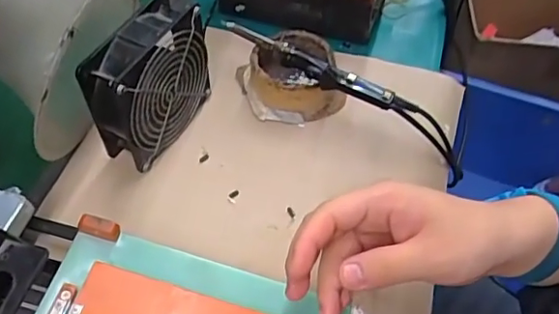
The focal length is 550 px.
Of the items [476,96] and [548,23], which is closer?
[476,96]

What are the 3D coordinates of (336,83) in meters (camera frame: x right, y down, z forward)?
(0.052, -0.067, 0.504)

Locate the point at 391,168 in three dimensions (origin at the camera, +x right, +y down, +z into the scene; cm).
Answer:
(10.5, 1.1, 52.1)

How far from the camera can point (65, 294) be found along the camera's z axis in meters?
0.388

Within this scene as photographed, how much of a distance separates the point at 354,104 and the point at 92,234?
26.1 centimetres

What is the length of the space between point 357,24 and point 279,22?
0.092 meters

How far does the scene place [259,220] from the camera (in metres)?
0.477

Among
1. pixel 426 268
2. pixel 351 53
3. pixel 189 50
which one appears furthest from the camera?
pixel 351 53

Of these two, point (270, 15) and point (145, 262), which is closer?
point (145, 262)

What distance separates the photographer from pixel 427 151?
529mm

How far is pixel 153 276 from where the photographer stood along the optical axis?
0.417 metres

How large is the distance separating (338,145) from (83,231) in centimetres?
24.1

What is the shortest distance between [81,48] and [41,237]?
177 millimetres

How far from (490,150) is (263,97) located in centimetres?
74.2

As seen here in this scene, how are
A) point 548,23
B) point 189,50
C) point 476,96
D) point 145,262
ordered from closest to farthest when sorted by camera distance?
point 145,262
point 189,50
point 476,96
point 548,23

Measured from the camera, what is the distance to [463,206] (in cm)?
37.2

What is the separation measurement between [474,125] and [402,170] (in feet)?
2.127

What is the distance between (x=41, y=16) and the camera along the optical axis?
45.0 centimetres

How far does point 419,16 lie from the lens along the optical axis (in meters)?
0.627

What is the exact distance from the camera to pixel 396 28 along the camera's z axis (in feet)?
2.022

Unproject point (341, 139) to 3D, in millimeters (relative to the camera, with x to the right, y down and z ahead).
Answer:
(60, -17, 528)

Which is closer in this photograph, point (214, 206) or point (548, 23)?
point (214, 206)

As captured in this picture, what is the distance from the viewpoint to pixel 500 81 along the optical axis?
1.140 meters
